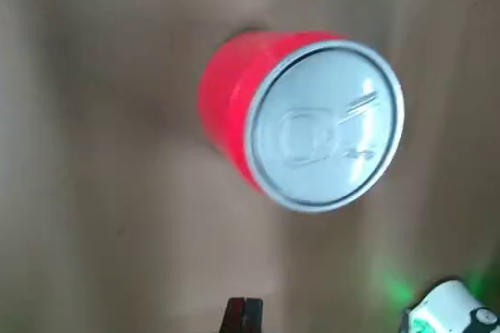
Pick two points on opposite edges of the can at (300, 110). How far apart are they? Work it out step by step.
Actual size: about 17.1 cm
Endpoints: (300, 32), (300, 211)
Size in the image = 211 - 32 = 179 px
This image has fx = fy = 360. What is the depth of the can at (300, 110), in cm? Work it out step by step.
Depth = focal length * actual size / size in the image = 360 * 17.1 / 179 = 34.4 cm
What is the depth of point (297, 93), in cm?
32.3
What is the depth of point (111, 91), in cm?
45.1
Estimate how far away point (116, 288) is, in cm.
56.1
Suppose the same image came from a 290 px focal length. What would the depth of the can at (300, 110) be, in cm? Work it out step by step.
Depth = focal length * actual size / size in the image = 290 * 17.1 / 179 = 27.7 cm
